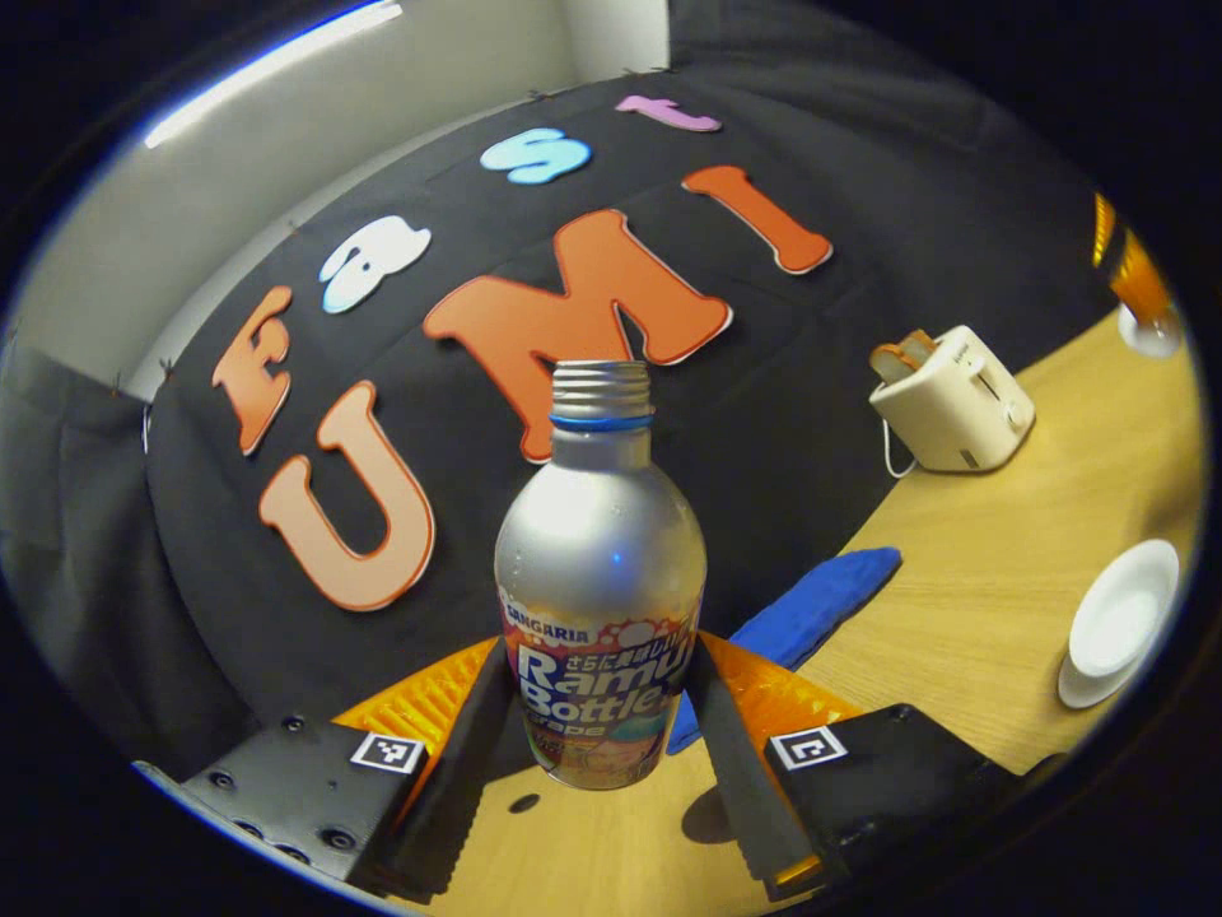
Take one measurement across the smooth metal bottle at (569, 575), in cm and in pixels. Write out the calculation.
True span: about 5.3 cm
Edge pixels: (495, 575), (704, 575)
Span in pixels = 704 - 495 = 209 px
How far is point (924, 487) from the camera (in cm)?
41.3
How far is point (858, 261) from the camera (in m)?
0.443
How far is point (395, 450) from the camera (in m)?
0.438
